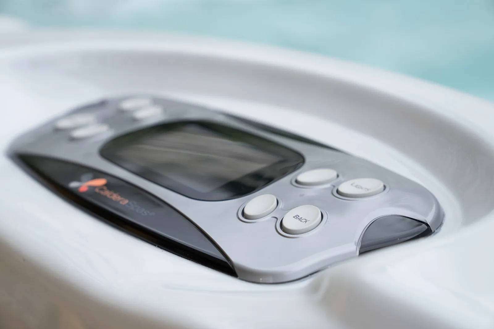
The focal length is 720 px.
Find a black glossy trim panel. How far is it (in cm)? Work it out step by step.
Location: (126, 208)
Edges: (18, 154), (235, 273)
Size in pixels = √((235 − 18)² + (273 − 154)²) = 247 px
True size ≈ 10.4 cm
Distance = focal length × true size / size in pixels = 720 × 10.4 / 247 = 30.3 cm
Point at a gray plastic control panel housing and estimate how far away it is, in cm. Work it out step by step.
Location: (264, 232)
Edges: (23, 135), (436, 230)
Size in pixels = √((436 − 23)² + (230 − 135)²) = 424 px
True size ≈ 17.0 cm
Distance = focal length × true size / size in pixels = 720 × 17.0 / 424 = 28.9 cm
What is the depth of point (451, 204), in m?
0.307
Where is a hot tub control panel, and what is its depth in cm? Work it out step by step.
Location: (225, 187)
Edges: (14, 143), (433, 231)
Size in pixels = √((433 − 14)² + (231 − 143)²) = 428 px
True size ≈ 18.2 cm
Distance = focal length × true size / size in pixels = 720 × 18.2 / 428 = 30.6 cm
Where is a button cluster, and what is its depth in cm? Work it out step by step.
Location: (308, 211)
Edges: (245, 218), (381, 181)
Size in pixels = √((381 − 245)² + (218 − 181)²) = 141 px
True size ≈ 5.6 cm
Distance = focal length × true size / size in pixels = 720 × 5.6 / 141 = 28.6 cm
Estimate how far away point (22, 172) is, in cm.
34.1
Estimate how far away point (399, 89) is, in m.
0.373
